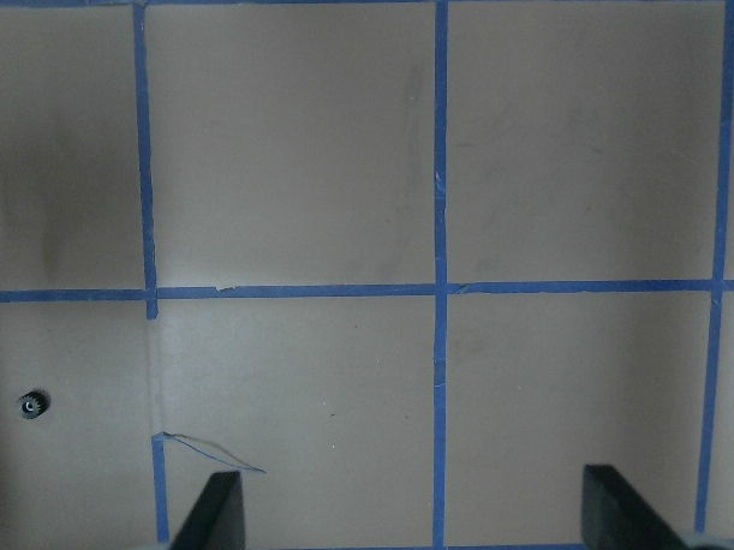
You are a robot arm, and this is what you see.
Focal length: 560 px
> I'd like the distance from the camera to the spot at x=141, y=308. Report lengths in inches. Just the number.
18.6
> What distance is the spot at x=585, y=399 from the camera at? Report lengths in inches. Just the number.
19.2
> From where this photo was taken, how far away is the spot at x=55, y=504? Report lengths in inches. Just the number.
19.3
> Can you tell how far the spot at x=240, y=202 is from the camera? Report lengths in inches. Just the number.
18.3
